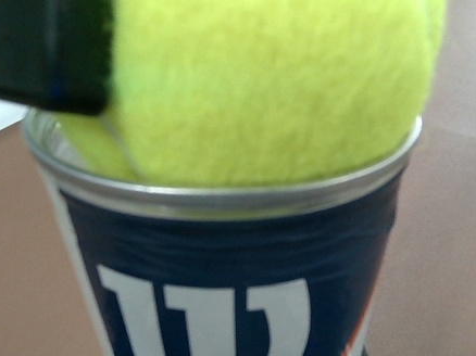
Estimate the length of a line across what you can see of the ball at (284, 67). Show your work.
Physical size ≈ 4.7 cm
Edge pixels: (111, 67), (434, 67)
Size in pixels = 434 − 111 = 323 px
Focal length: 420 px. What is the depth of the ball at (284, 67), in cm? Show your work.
Distance = focal length × physical size / size in pixels = 420 × 4.7 / 323 = 6.1 cm
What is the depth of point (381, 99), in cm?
6.3
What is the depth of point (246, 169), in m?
0.064
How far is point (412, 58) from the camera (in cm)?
6.2
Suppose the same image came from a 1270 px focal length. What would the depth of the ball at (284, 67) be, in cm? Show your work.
Distance = focal length × physical size / size in pixels = 1270 × 4.7 / 323 = 18.5 cm
